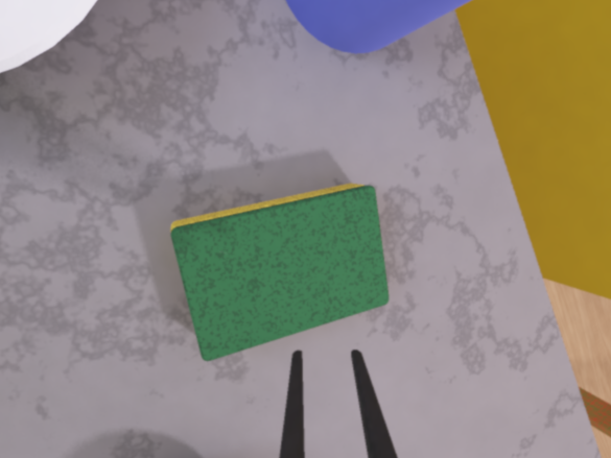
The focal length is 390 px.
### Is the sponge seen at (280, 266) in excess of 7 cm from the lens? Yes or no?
yes

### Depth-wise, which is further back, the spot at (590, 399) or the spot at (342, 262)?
spot at (590, 399)

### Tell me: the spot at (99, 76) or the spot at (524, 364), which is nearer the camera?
spot at (99, 76)

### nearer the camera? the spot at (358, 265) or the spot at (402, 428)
spot at (358, 265)

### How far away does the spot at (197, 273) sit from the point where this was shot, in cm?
16.5

